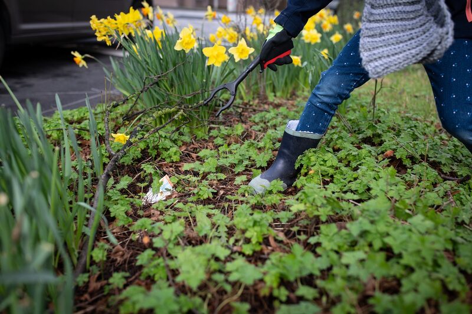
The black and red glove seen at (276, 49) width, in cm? Around 9.2 cm.
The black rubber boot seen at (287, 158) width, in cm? Around 8.8 cm.
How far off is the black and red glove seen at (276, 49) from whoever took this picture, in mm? Around 1686 mm.
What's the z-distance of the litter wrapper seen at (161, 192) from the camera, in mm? Around 1647 mm.
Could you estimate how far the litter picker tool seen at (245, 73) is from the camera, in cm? Around 170.8 cm.
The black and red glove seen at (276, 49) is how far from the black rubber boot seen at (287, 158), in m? Around 0.349 m.
